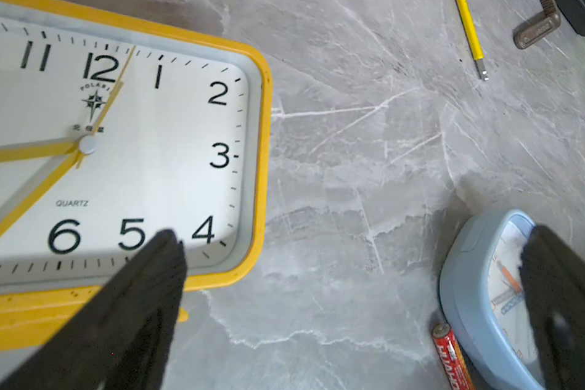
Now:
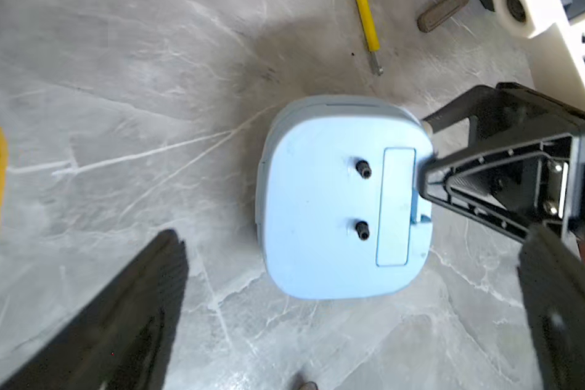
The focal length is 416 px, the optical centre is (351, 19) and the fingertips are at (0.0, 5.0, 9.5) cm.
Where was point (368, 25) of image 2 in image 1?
[473, 37]
